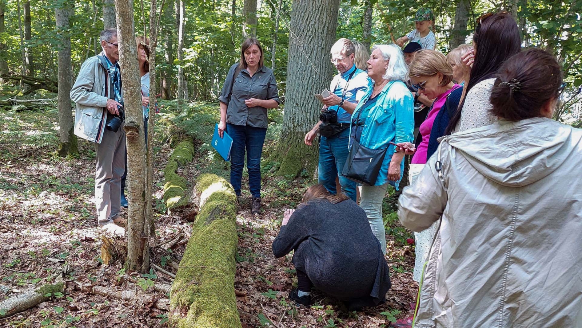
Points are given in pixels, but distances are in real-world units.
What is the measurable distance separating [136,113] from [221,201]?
1652 millimetres

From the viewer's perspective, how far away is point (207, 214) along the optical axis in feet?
13.5

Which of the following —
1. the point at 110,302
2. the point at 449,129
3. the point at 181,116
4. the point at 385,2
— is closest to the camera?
the point at 449,129

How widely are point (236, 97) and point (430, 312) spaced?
13.2 ft

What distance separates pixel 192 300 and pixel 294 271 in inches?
59.1

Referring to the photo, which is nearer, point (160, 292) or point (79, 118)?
point (160, 292)

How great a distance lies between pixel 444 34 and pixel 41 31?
7944 millimetres

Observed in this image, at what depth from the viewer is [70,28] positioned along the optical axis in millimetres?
7191

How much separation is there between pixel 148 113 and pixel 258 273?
5.87 ft

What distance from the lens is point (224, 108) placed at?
5371mm

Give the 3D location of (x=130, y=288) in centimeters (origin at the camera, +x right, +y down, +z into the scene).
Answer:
(-125, 96, 308)

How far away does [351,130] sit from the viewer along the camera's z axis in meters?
3.87

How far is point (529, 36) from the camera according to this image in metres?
5.49

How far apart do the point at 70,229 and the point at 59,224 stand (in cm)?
23

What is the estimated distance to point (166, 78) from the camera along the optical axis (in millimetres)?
17484

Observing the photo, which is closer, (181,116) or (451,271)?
(451,271)

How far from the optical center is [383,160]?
3.57 metres

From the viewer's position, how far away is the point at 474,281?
158 centimetres

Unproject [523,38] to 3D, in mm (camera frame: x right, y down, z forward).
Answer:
(3503, -1879, 5949)

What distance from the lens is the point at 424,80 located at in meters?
3.32

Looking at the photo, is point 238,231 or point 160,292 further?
point 238,231

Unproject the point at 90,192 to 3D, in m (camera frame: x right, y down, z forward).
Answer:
(-2.92, 0.42, 5.77)

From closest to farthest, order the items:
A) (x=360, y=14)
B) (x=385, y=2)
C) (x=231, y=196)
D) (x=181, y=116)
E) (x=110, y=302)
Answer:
1. (x=110, y=302)
2. (x=231, y=196)
3. (x=385, y=2)
4. (x=181, y=116)
5. (x=360, y=14)
